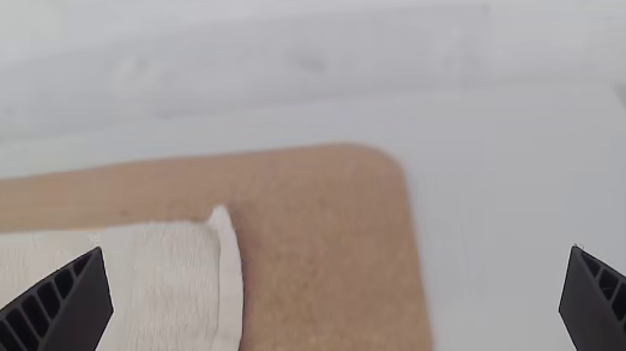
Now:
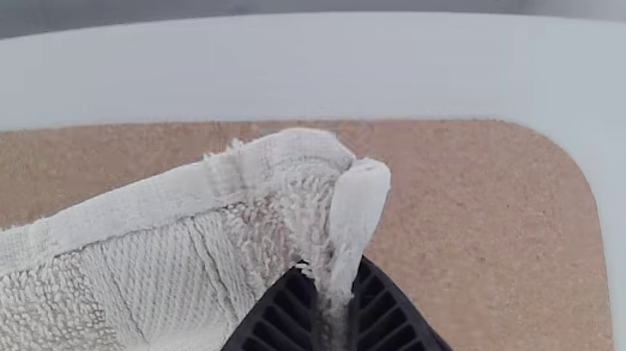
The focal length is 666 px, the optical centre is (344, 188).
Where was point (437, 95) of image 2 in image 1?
[318, 130]
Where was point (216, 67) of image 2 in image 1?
[194, 130]
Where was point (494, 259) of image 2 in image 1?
[341, 197]
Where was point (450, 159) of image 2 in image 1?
[319, 155]
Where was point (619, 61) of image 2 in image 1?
[445, 100]
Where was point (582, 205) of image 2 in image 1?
[403, 169]
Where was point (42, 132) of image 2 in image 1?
[93, 162]
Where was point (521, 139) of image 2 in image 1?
[365, 142]
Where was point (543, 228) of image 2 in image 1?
[375, 180]
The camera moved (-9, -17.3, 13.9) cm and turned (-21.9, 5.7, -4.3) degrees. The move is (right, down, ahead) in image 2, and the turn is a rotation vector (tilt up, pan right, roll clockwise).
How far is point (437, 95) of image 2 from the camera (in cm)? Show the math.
Match in image 1: (318, 130)
Lens distortion: small
Without the rotation = (318, 130) rotated by (21.9, -5.7, 4.3) degrees = (259, -156)
Shift in y = -156 − 95 = -251 px
Pixels from centre = -156 − 188 = -344 px
Depth = (focal length × move down − pixels from centre × move ahead) / shift = (666 × (-17.3) − (-344) × 13.9) / (-251) = (-11521.8 − (-4781.6)) / (-251) = -6740.2 / (-251) = 26.9 cm
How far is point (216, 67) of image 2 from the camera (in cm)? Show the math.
Match in image 1: (194, 130)
Lens distortion: small
Without the rotation = (194, 130) rotated by (21.9, -5.7, 4.3) degrees = (115, -172)
Shift in y = -172 − 67 = -239 px
Pixels from centre = -172 − 188 = -360 px
Depth = (focal length × move down − pixels from centre × move ahead) / shift = (666 × (-17.3) − (-360) × 13.9) / (-239) = (-11521.8 − (-5004)) / (-239) = -6517.8 / (-239) = 27.3 cm
